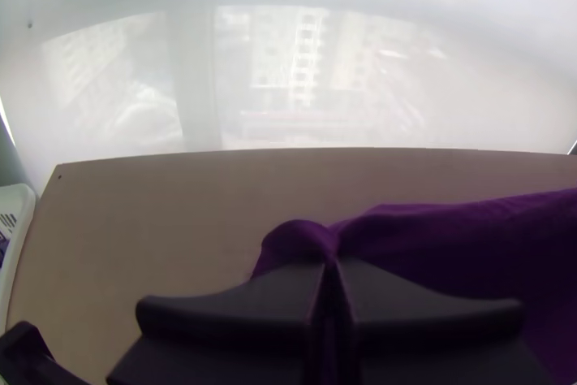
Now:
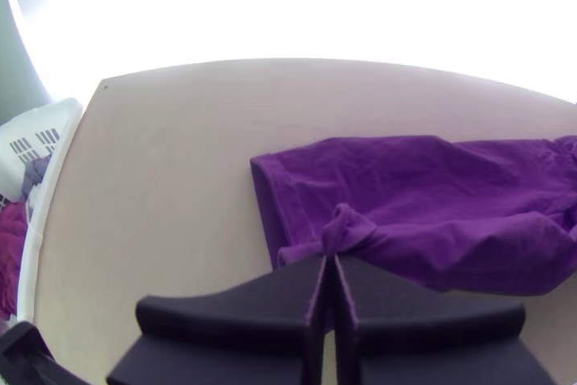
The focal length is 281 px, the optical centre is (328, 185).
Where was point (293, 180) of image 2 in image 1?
hidden
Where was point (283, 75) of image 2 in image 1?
[262, 175]
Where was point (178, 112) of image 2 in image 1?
[134, 227]
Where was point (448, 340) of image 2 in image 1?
on the gripper
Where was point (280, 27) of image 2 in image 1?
[260, 101]
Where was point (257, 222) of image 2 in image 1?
out of view
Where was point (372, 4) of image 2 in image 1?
[363, 70]
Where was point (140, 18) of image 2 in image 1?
[106, 86]
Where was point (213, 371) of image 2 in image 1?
on the gripper
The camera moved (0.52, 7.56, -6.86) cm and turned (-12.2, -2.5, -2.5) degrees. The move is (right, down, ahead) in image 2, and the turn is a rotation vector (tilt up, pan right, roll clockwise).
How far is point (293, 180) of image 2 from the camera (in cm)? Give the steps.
Match in image 1: hidden, so can't triangulate
Depth ≈ 24.6 cm
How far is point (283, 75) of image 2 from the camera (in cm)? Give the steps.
Match in image 1: (262, 175)
Lens distortion: too large to triangulate
Depth ≈ 36.8 cm
